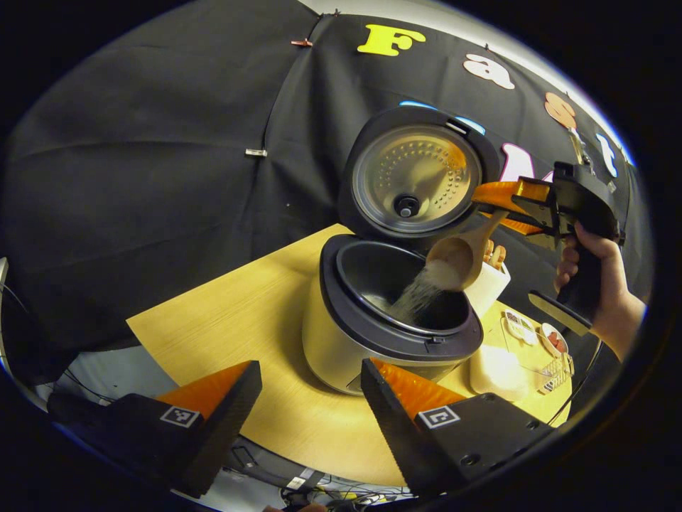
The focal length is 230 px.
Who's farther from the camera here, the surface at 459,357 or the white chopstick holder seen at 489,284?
the white chopstick holder seen at 489,284
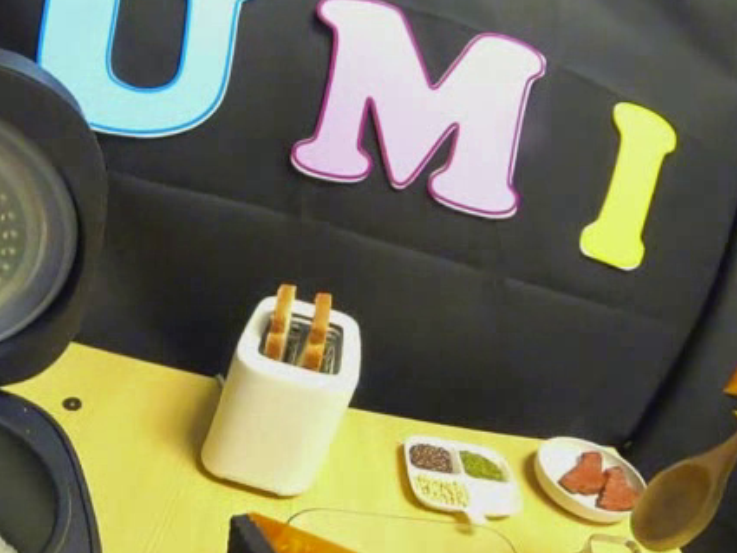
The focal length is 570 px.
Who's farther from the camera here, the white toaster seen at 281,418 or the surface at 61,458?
the white toaster seen at 281,418
